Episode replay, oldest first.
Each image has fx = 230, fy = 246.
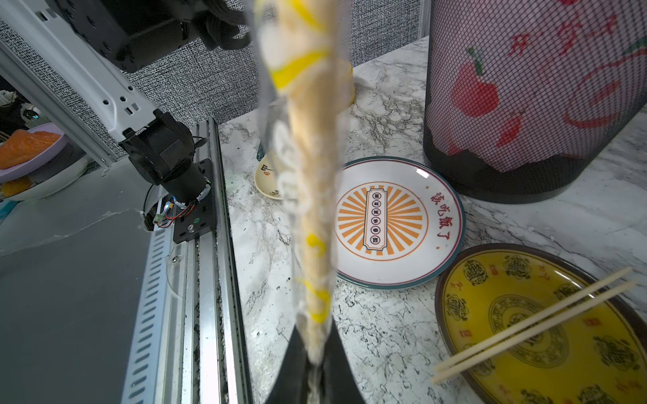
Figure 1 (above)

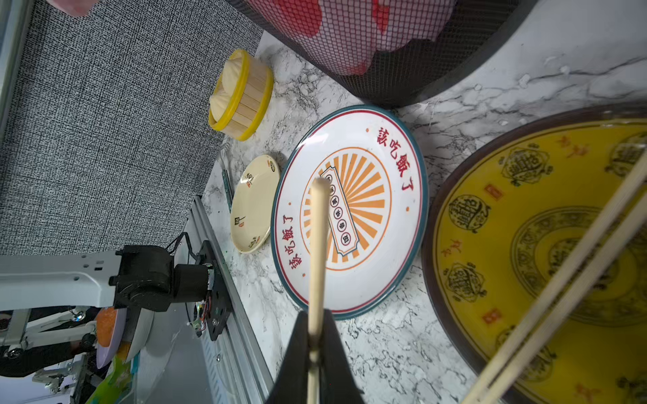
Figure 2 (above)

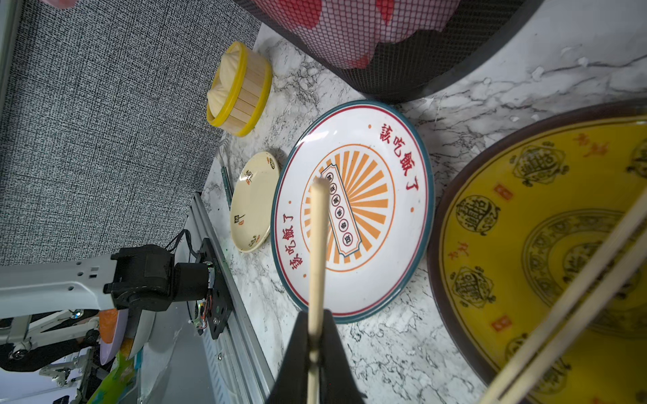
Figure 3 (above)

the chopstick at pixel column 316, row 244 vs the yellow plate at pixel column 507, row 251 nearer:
the chopstick
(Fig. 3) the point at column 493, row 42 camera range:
6 inches
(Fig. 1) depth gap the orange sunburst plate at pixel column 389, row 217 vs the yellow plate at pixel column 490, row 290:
3 inches
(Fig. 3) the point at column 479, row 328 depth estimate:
5 inches
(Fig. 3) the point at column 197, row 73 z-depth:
23 inches
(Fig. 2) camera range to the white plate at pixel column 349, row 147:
10 inches
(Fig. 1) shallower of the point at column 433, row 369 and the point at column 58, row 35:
the point at column 433, row 369
